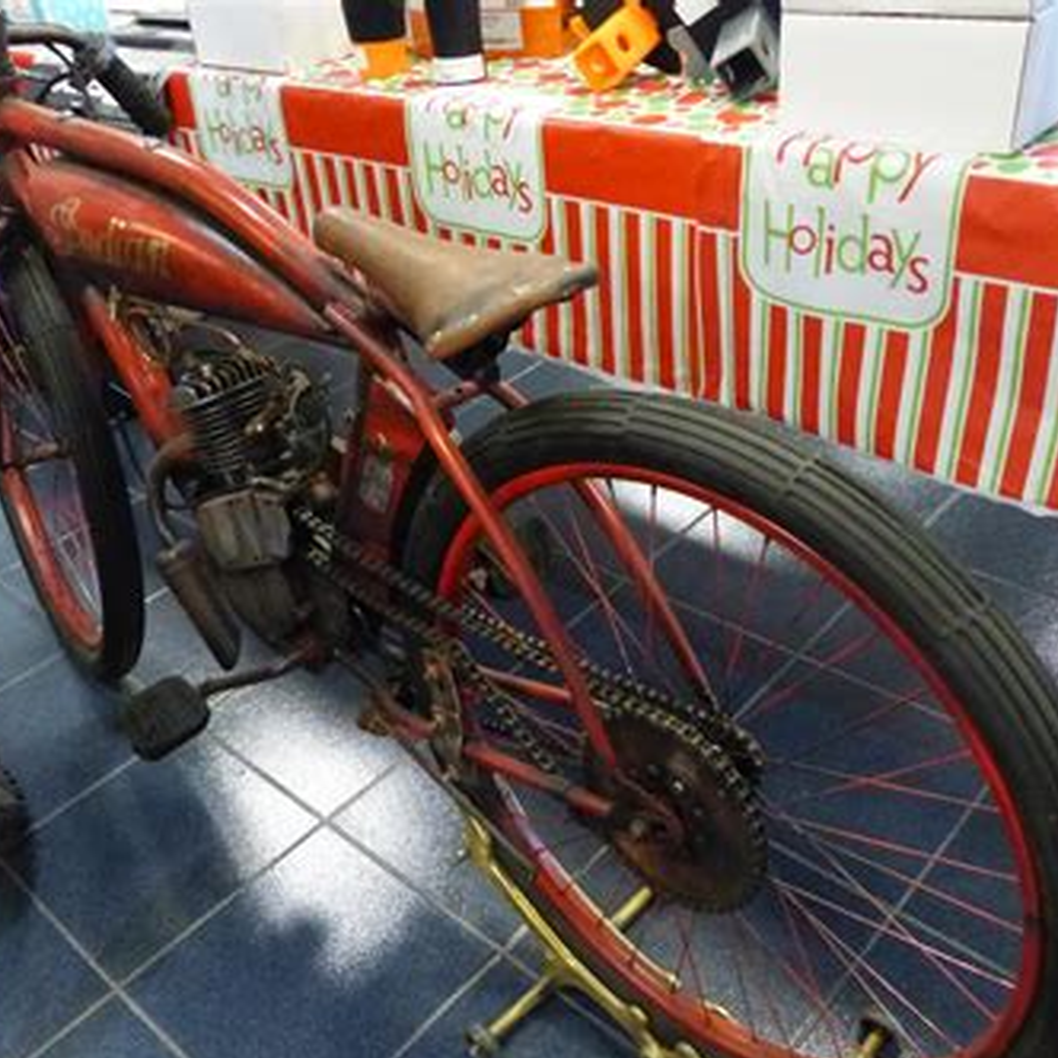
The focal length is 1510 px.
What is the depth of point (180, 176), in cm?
137.4
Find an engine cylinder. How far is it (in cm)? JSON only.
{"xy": [224, 406], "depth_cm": 142.0}
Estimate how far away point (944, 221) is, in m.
1.349
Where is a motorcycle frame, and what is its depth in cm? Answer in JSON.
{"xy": [288, 304], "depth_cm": 133.8}
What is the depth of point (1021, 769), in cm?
102.4
